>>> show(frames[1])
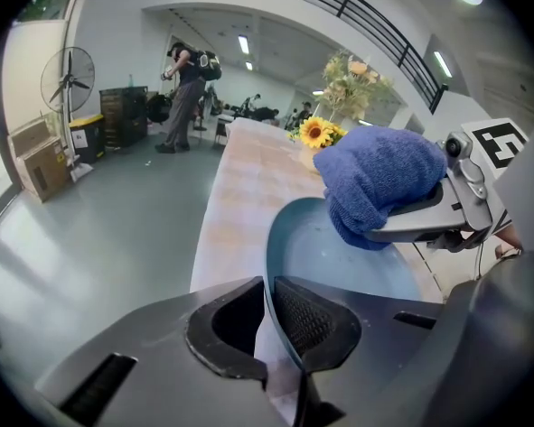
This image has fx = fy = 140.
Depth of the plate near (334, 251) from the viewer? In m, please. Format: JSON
{"result_m": 0.160}
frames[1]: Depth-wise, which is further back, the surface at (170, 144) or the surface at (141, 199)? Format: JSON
{"result": "surface at (170, 144)"}
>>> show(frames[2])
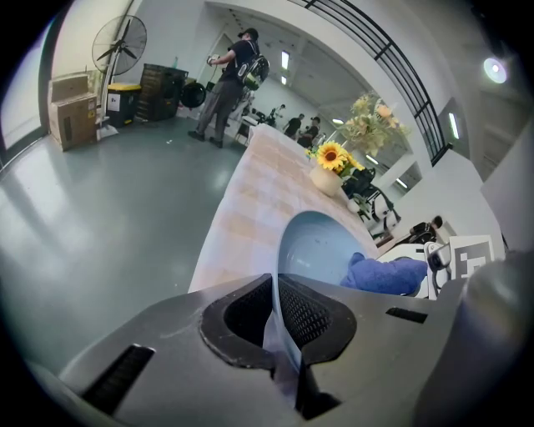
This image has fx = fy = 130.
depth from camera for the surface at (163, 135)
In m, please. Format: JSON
{"result_m": 1.224}
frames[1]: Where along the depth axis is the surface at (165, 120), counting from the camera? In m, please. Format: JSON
{"result_m": 1.686}
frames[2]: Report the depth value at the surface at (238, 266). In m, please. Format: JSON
{"result_m": 0.117}
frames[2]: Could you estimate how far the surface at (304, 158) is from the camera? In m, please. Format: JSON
{"result_m": 0.648}
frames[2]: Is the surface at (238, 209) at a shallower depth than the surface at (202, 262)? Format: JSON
{"result": false}
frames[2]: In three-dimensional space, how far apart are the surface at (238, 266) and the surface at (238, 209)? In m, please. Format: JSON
{"result_m": 0.076}
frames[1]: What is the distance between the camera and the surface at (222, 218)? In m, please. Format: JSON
{"result_m": 0.165}
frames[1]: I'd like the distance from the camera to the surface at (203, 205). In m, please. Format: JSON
{"result_m": 1.189}
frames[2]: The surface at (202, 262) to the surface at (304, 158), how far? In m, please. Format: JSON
{"result_m": 0.689}
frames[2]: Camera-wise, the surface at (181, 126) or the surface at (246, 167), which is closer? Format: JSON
{"result": "surface at (246, 167)"}
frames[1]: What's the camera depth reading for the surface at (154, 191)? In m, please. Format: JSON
{"result_m": 1.063}
